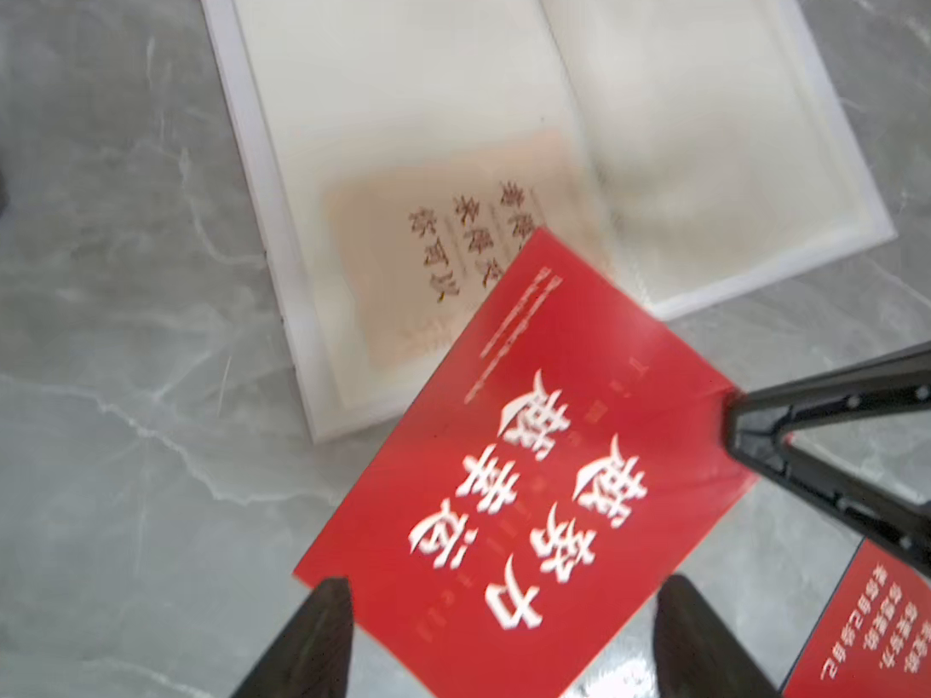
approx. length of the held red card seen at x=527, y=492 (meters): 0.135
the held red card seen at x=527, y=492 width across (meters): 0.092
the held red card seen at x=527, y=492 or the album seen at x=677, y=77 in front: held red card
